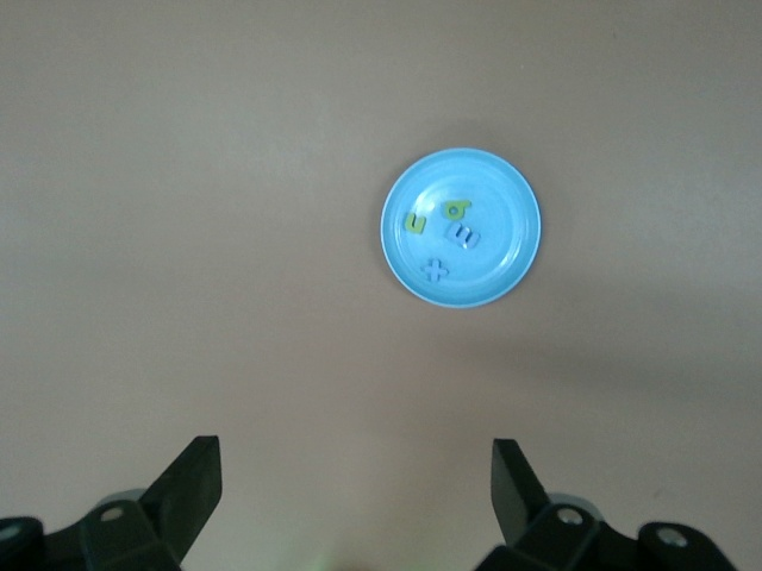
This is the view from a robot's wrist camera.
is the blue plate thinner than 14in across
True or false? True.
What depth would a depth sensor at the camera report for the blue plate? In inches, please. 23.5in.
